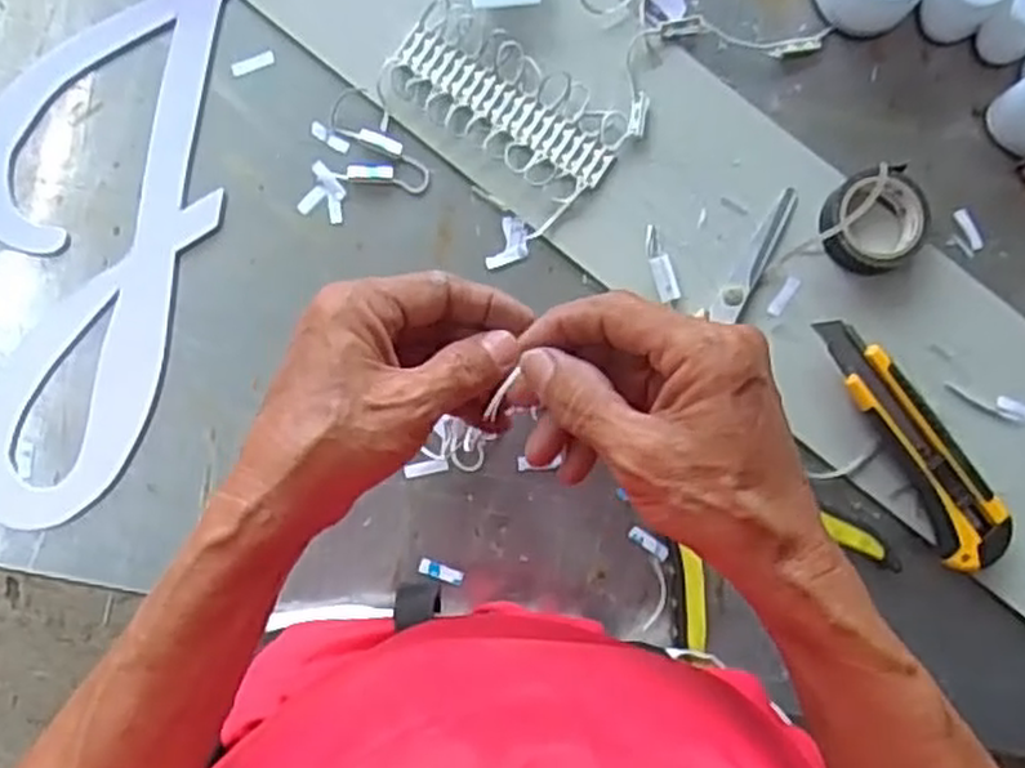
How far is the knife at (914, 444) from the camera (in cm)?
52.4
